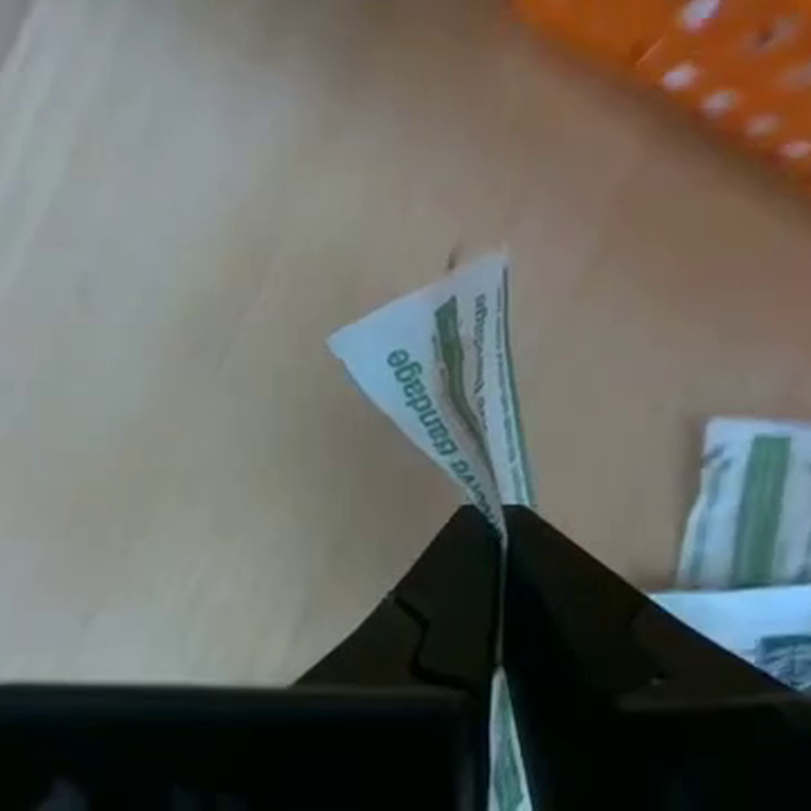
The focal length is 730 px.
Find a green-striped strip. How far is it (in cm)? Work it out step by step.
Position in the image: (762, 498)
Opposite edges: (749, 585), (771, 438)
Size in pixels = sqrt((771 - 749)^2 + (585 - 438)^2) = 149 px
Real size ≈ 2.7 cm
Distance from the camera = focal length * real size / size in pixels = 730 * 2.7 / 149 = 13.2 cm
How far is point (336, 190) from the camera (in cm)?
11.3
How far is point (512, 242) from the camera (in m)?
0.118
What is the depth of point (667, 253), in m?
0.121
